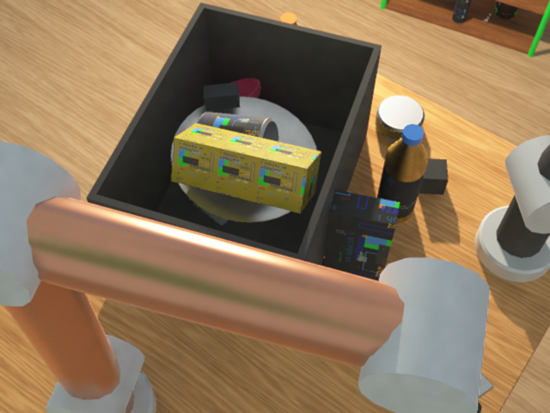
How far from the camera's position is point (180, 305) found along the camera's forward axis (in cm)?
55.8

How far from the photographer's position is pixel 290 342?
0.564 m

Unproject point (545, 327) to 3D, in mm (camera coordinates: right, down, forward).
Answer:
(408, 182, 1075)

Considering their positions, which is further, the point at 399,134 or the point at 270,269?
the point at 399,134

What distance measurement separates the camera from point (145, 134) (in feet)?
3.450

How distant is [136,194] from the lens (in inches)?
42.56

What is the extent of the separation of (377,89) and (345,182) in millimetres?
288

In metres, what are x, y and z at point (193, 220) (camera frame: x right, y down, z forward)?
(-0.134, 0.023, 1.177)

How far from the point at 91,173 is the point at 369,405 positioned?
5.300ft

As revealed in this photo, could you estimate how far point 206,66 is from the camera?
123.2cm

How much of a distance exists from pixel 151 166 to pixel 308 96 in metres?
0.304

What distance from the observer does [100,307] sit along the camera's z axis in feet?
3.591

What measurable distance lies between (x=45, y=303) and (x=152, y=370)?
426 mm

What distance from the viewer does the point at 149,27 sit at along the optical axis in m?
2.765

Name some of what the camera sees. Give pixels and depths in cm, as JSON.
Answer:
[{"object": "block", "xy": [222, 96], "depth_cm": 110.9}, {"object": "box", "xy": [360, 234], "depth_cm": 101.9}]

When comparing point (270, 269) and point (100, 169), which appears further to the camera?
point (100, 169)

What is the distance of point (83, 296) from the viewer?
0.711 m

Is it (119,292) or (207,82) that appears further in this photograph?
(207,82)
